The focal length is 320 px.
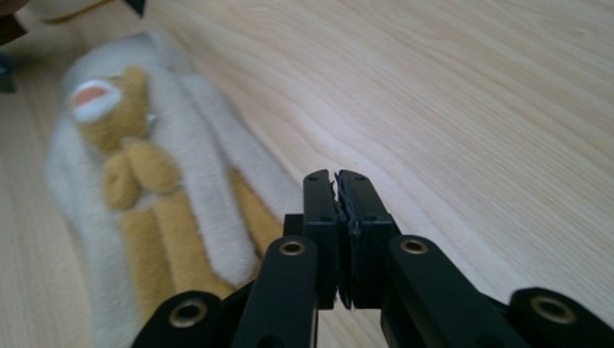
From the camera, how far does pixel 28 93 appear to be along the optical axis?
0.253 metres

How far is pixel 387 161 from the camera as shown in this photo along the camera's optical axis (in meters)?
0.181

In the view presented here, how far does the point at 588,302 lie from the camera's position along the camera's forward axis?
135 millimetres

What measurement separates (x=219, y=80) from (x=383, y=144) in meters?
0.129

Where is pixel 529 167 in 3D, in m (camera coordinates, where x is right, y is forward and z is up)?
(0.121, 0.169, 0.003)

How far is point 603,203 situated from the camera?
0.155 m

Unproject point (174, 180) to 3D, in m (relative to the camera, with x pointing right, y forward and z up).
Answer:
(-0.063, 0.149, -0.003)

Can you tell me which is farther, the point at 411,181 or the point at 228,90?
the point at 228,90

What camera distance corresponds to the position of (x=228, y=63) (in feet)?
0.788

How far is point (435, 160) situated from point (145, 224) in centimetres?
15.4

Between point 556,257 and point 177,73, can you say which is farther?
point 177,73

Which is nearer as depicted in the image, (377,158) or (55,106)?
(377,158)

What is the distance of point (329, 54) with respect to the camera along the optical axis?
0.232 metres

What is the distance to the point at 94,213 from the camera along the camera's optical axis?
0.482 ft

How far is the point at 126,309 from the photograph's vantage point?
143mm

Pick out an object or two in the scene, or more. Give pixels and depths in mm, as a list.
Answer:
- glove (136,190): 148 mm

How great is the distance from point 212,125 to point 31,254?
0.129m

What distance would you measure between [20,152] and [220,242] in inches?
7.33
